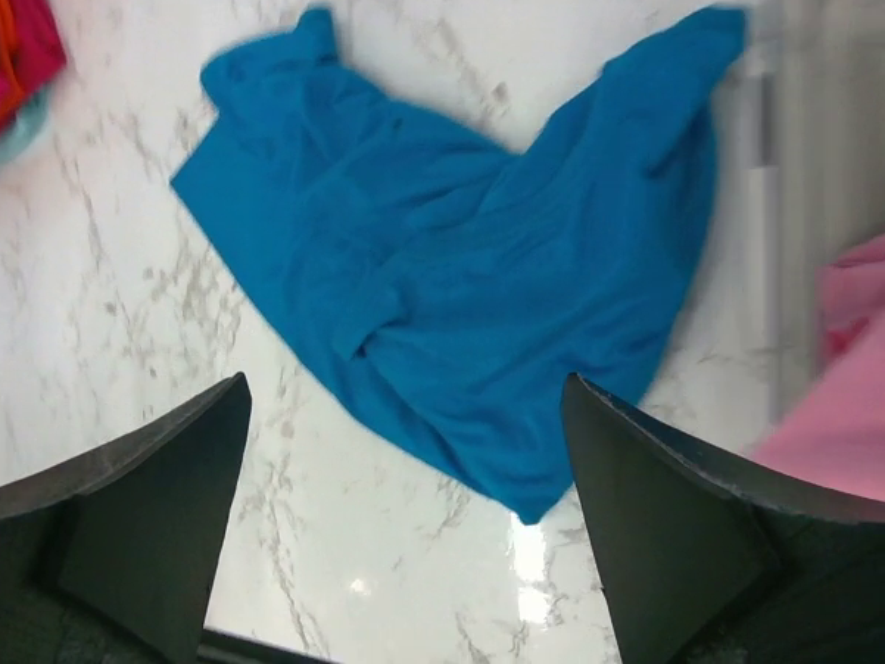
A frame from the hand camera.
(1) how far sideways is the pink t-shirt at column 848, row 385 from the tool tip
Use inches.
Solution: 6.2 in to the right.
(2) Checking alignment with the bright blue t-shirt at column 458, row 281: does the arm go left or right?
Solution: Right.
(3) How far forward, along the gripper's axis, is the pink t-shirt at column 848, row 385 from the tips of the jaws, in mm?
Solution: Around 29 mm.
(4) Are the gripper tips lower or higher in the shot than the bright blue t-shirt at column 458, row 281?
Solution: Lower.
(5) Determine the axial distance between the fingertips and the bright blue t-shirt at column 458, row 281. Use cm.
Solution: Around 14.6 cm.
